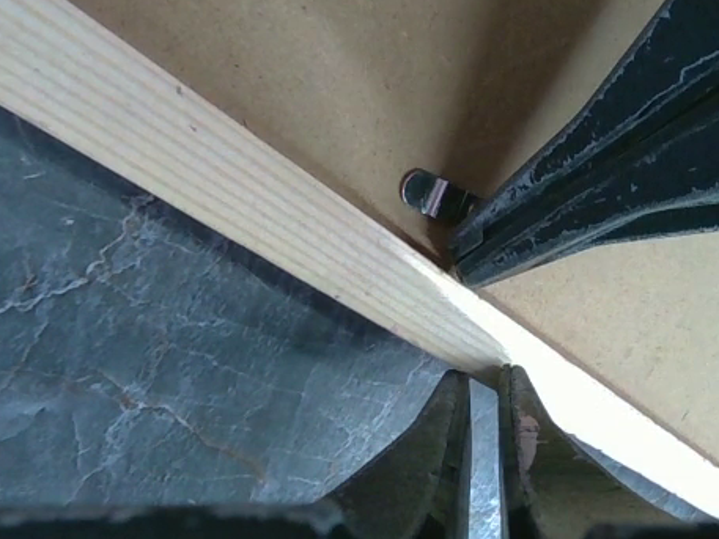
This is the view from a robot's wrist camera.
Input: Please report the distance between the lens and point 244,340.
Output: 13.8 centimetres.
Input: Please report the distance between the lens and point 457,366.
Output: 13.7 centimetres.
Input: Please report the distance between the lens and point 128,476.
Output: 13.6 centimetres.
Input: Please report the distance between the lens and point 283,57.
Output: 11.3 centimetres.
Input: Please report the distance between the lens and point 674,472.
Output: 20.0 centimetres.
Input: Please report the distance between the lens and point 269,311.
Output: 13.8 centimetres.
Input: Camera distance of point 282,183?
Output: 10.9 centimetres.
Input: Compute the norm of the vector from point 674,472 to point 457,366.
Output: 11.1 centimetres.
